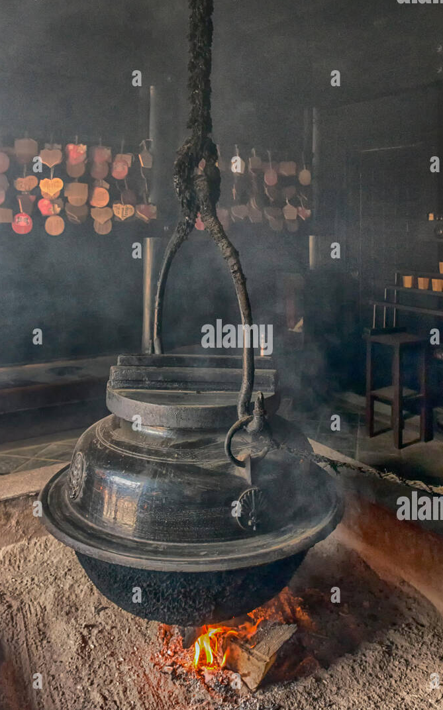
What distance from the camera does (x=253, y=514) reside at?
2270 mm

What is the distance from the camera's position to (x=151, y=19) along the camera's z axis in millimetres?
7923

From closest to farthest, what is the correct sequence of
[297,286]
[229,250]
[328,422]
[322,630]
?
[229,250] < [322,630] < [328,422] < [297,286]

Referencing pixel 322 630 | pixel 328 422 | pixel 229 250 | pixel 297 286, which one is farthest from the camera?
pixel 297 286

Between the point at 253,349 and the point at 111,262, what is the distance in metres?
6.26

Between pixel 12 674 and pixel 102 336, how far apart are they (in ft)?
18.5

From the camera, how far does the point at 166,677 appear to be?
9.18 feet

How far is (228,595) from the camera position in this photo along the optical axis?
2.35 metres

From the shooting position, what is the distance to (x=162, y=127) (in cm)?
815

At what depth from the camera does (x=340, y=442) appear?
20.0ft

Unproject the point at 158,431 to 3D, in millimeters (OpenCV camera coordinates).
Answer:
(-244, 297, 2476)

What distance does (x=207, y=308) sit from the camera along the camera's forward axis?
29.5 ft

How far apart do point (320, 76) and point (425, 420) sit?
196 inches

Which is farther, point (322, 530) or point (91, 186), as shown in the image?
point (91, 186)

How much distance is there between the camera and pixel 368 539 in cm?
356

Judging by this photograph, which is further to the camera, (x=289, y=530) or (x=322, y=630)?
(x=322, y=630)

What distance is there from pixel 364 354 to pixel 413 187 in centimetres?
212

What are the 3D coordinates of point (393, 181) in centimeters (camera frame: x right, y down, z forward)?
(201, -203, 747)

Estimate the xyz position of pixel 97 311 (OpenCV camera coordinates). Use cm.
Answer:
(-158, -55, 813)

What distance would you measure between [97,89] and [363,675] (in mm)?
7228

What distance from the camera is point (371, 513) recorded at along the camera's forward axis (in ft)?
11.5

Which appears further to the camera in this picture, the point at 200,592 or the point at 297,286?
the point at 297,286

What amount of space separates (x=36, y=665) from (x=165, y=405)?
148cm
